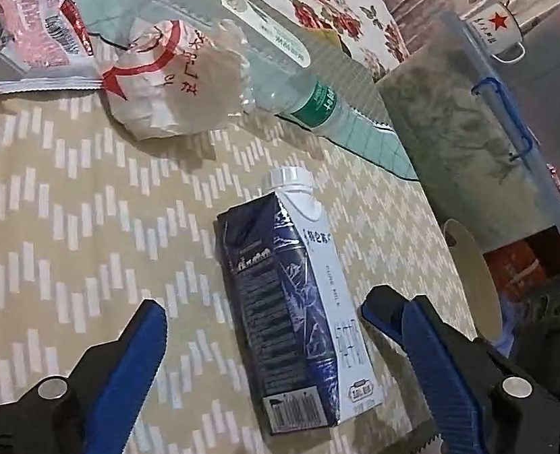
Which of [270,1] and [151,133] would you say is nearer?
[151,133]

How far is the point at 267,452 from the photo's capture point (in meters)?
0.188

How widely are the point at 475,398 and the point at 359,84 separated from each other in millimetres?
577

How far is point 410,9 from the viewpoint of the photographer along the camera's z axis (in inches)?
50.82

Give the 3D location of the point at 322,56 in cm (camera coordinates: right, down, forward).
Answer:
(5.8, -23.3, 53.1)

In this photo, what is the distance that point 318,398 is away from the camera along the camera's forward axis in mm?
171

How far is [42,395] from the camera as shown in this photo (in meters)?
0.070

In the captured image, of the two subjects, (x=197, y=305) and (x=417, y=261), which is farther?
(x=417, y=261)

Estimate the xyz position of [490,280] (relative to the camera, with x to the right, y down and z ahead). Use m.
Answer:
(0.378, 0.101, 0.676)

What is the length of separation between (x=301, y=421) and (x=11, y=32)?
22.2 cm

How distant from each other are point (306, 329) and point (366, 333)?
0.130 metres

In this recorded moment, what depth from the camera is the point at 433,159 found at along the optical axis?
73.2 cm

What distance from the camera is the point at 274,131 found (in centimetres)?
33.3

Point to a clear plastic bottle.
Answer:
[291,89]

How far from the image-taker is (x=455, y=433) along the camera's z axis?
0.074 meters

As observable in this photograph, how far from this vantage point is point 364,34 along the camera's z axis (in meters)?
1.044

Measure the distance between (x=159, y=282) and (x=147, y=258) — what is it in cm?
1.2

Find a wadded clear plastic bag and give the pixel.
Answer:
[170, 83]
